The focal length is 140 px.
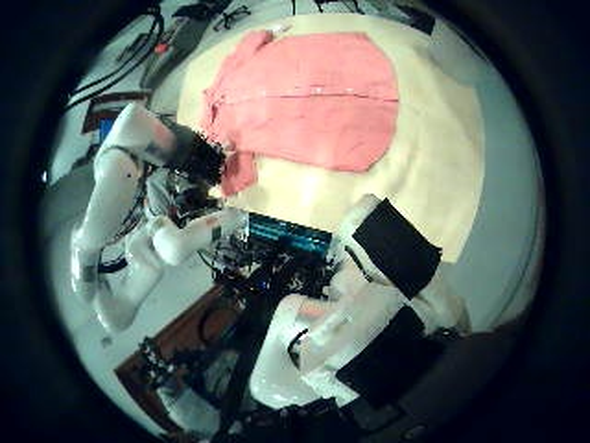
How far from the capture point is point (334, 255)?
0.428 meters

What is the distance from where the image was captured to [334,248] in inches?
16.41

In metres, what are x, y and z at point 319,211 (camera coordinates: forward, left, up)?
(0.366, -0.080, 0.017)

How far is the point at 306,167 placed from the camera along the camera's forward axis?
0.344m

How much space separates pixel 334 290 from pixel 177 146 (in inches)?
16.12

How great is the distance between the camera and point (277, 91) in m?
0.299

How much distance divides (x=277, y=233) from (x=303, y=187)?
21.2 centimetres

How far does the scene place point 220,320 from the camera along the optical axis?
46.77 inches

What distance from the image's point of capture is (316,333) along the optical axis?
6.12 inches

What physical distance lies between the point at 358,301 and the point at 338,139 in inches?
12.93

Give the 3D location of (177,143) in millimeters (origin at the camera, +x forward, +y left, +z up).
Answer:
(203, 220, 146)

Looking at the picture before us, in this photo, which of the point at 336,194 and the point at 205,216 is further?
the point at 205,216

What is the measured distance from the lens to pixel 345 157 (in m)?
0.299

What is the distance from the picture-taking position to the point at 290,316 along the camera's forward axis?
181 millimetres

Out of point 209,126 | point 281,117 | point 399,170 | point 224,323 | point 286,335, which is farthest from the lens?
point 224,323

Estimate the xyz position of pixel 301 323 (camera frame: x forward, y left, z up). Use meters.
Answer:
(0.171, -0.017, -0.155)

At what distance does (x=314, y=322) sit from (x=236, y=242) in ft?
1.608

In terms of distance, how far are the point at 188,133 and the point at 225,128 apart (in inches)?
8.24

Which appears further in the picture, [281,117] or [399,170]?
[281,117]

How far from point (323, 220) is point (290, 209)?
100mm

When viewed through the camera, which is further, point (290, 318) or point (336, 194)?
point (336, 194)

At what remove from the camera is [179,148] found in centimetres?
21.0

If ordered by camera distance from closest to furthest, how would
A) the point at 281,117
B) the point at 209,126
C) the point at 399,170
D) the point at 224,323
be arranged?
the point at 399,170, the point at 281,117, the point at 209,126, the point at 224,323
